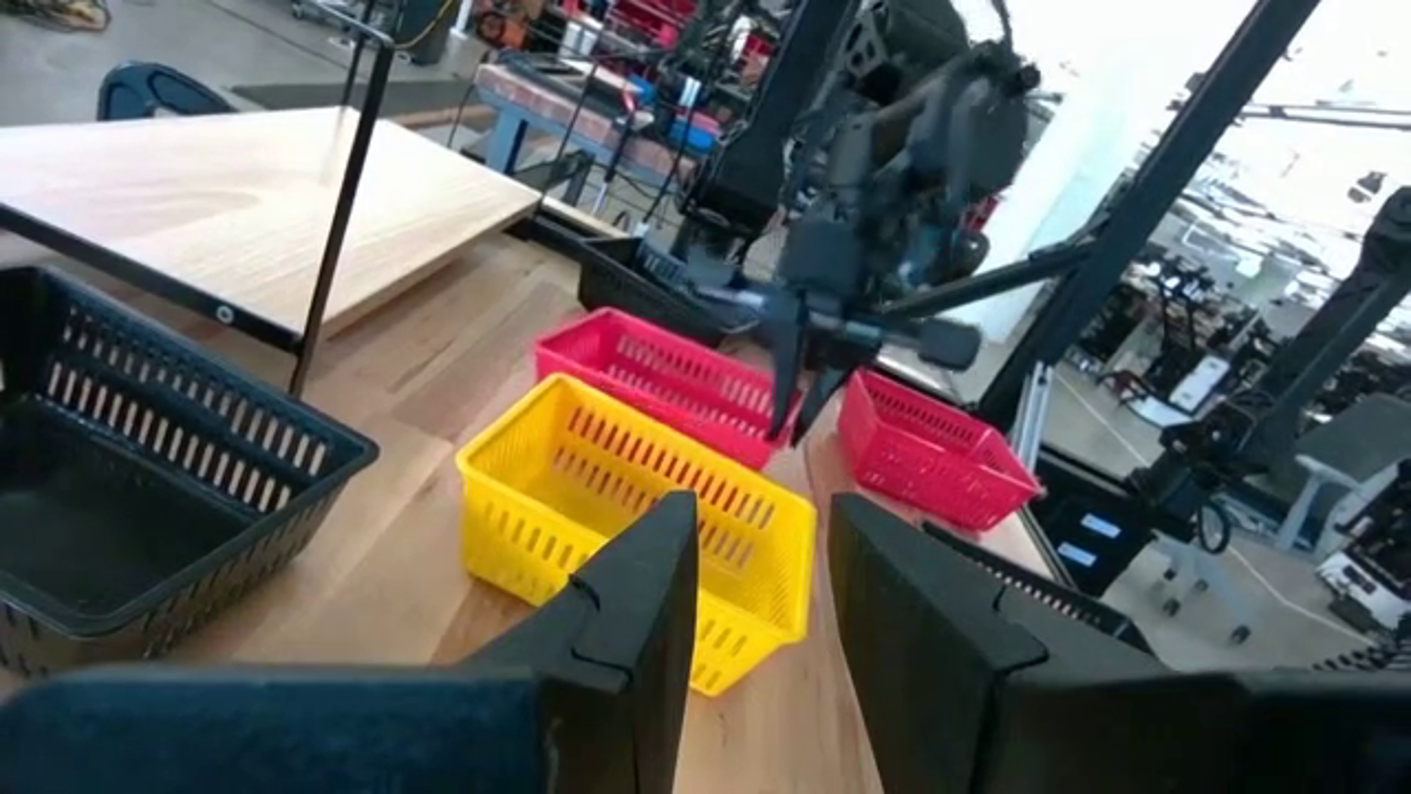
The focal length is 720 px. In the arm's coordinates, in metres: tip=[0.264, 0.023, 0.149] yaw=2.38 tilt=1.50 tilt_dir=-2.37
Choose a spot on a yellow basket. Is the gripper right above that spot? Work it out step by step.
Yellow basket: pixel (576, 462)
Going straight down, the gripper lands: below the image
Offset right in the image ≈ -0.023 m
Offset up in the image ≈ 0.242 m
Image right, in the arm's axes = (cos(yaw), sin(yaw)) = (cos(2.38), sin(2.38)) = (-0.724, 0.690)
Image up, in the arm's axes = (-sin(yaw), cos(yaw)) = (-0.690, -0.724)
Move = offset right · image right + offset up · image up = -0.023 · (-0.724, 0.690) + 0.242 · (-0.690, -0.724) = (-0.150, -0.191) m
Goal = tip + move = (0.264, 0.023) + (-0.150, -0.191) = (0.114, -0.168) m
Distance to move = √((-0.150)² + (-0.191)²) = 0.243 m
Lined up (within 0.02 m)? 0.243 ≥ 0.02, so no
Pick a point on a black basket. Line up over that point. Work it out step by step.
Black basket: pixel (173, 473)
Going straight down, the gripper lands: below the image
Offset right in the image ≈ -0.167 m
Offset up in the image ≈ 0.146 m
Image right, in the arm's axes = (cos(yaw), sin(yaw)) = (cos(2.38), sin(2.38)) = (-0.724, 0.690)
Image up, in the arm's axes = (-sin(yaw), cos(yaw)) = (-0.690, -0.724)
Move = offset right · image right + offset up · image up = -0.167 · (-0.724, 0.690) + 0.146 · (-0.690, -0.724) = (0.020, -0.221) m
Goal = tip + move = (0.264, 0.023) + (0.020, -0.221) = (0.284, -0.198) m
Distance to move = √(0.020² + (-0.221)²) = 0.222 m
Lined up before moving (within 0.02 m)? 0.222 ≥ 0.02, so no
